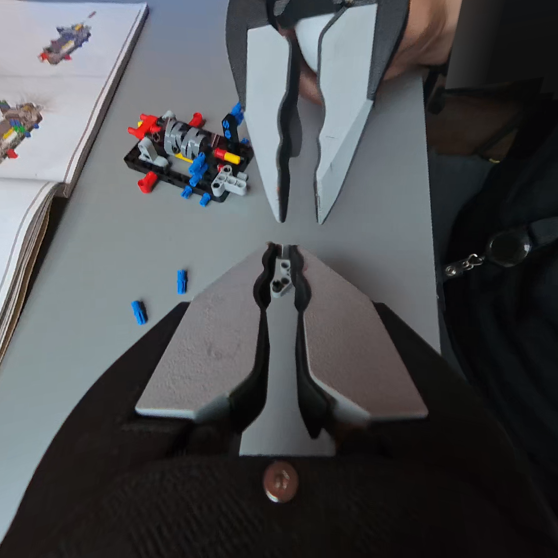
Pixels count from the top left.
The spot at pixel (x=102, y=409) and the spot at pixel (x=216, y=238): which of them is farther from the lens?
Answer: The spot at pixel (x=216, y=238)
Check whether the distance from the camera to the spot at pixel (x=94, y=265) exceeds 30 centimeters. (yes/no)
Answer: No
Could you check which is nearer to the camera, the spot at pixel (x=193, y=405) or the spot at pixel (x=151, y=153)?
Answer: The spot at pixel (x=193, y=405)
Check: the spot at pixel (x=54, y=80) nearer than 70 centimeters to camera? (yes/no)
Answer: Yes
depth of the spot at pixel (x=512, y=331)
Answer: About 21.1 centimeters
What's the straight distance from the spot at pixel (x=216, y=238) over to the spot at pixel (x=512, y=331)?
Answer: About 22.4 centimeters
